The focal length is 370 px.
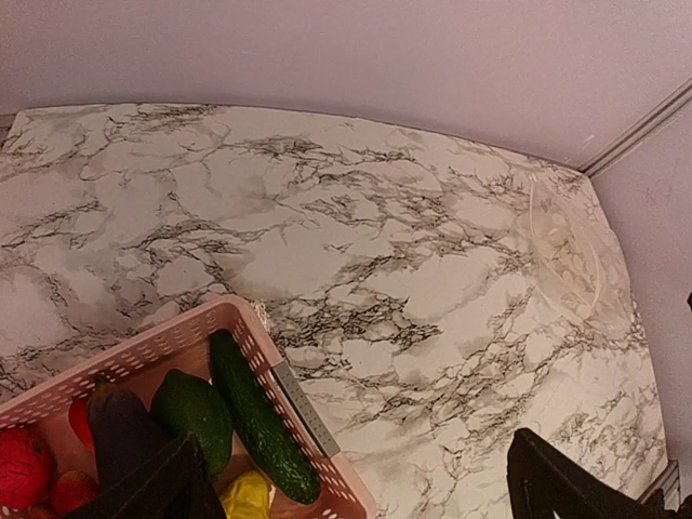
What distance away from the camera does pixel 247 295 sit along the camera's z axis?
35.2cm

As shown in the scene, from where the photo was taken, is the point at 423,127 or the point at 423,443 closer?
the point at 423,443

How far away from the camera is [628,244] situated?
0.667 metres

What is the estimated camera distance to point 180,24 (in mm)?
319

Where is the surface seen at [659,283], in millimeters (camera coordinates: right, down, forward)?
(662, 37, 597)

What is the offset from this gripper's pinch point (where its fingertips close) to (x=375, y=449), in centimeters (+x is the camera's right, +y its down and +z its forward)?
(2.2, 13.0, 24.2)

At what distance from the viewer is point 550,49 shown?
427 millimetres

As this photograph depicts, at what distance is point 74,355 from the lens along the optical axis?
0.265m

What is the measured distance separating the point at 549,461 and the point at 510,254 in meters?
0.488

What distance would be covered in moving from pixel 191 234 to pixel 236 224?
49mm

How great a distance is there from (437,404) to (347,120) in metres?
0.398

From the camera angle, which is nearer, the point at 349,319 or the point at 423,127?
the point at 349,319

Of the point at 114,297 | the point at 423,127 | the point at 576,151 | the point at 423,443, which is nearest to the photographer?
the point at 114,297

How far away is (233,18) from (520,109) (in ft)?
1.589

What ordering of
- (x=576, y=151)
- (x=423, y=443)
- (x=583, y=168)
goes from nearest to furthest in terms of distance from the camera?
1. (x=423, y=443)
2. (x=576, y=151)
3. (x=583, y=168)

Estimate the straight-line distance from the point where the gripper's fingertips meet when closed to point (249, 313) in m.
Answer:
0.189

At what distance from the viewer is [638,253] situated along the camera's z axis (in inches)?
25.36

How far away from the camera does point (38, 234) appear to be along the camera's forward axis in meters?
0.287

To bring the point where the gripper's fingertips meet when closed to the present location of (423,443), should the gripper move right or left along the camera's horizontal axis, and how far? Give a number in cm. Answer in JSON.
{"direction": "right", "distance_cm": 7.4}

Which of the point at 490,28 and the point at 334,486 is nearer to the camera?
the point at 334,486

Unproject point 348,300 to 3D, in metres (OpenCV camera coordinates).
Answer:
(-0.004, 0.036, 0.391)

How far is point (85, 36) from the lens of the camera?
28.4 cm

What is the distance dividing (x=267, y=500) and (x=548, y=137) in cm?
75.6

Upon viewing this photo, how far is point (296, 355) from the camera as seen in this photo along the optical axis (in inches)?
13.65

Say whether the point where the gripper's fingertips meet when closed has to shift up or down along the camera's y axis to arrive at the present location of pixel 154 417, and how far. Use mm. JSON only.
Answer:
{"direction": "down", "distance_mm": 58}

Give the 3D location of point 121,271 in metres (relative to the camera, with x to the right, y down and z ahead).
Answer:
(-0.229, 0.005, 0.312)

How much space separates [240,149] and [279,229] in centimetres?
11.9
